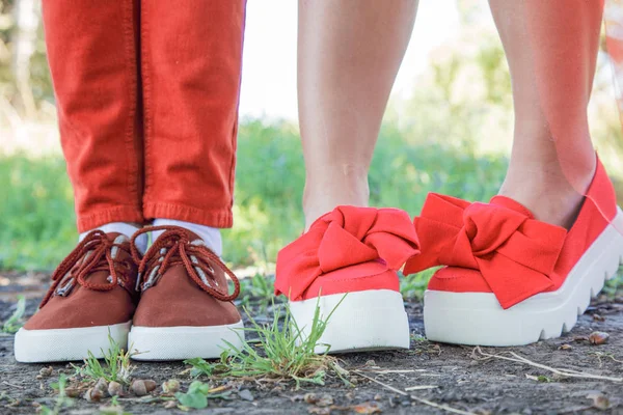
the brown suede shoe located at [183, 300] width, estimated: 9 cm
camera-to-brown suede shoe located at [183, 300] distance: 86 cm
